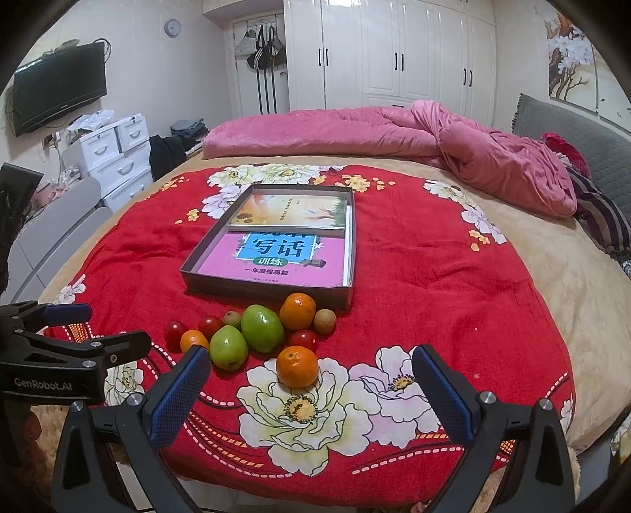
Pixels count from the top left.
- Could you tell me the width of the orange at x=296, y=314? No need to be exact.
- 4 centimeters
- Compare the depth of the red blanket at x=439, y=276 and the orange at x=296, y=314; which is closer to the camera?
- the orange
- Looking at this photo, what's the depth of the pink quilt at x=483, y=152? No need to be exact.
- 49 centimeters
